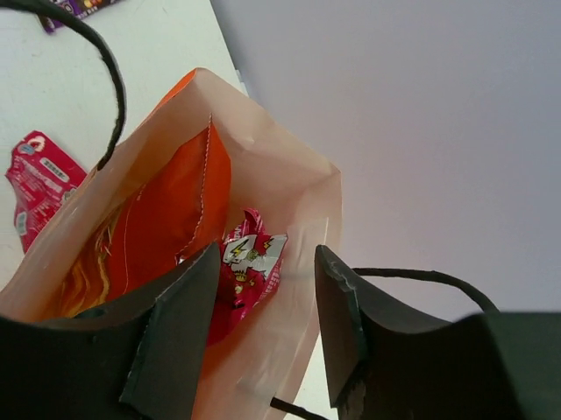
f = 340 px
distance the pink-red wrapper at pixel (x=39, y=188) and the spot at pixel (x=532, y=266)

47.1 cm

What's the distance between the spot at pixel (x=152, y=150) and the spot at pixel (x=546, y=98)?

30.0 cm

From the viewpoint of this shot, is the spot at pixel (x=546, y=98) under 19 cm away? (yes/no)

no

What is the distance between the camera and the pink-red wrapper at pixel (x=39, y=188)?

33.1 cm

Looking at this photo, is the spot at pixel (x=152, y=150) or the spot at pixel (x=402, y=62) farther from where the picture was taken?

the spot at pixel (x=402, y=62)

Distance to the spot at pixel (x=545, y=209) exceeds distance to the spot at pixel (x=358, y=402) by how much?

21.6 cm

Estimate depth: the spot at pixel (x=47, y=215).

33.4 cm

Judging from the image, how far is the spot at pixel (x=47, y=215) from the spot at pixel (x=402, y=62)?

38.6 cm

